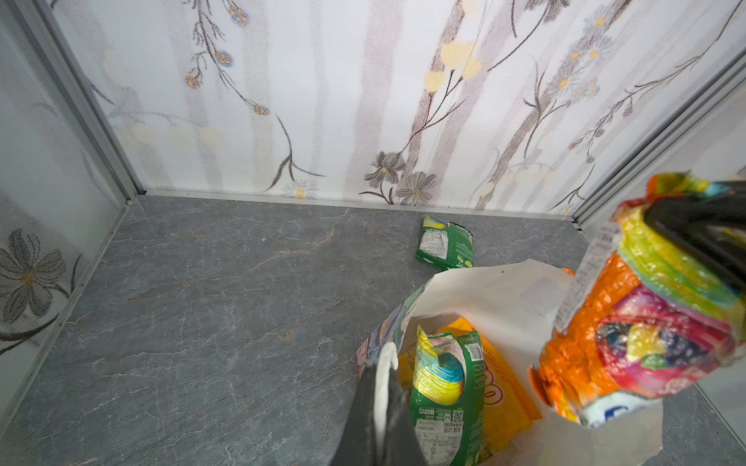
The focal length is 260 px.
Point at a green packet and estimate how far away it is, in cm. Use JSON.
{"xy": [447, 251], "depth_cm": 54.7}
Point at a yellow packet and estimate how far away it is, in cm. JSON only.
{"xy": [511, 411], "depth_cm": 31.0}
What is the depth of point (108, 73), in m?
0.38
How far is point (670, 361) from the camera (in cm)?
11.2
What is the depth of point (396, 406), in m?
0.07
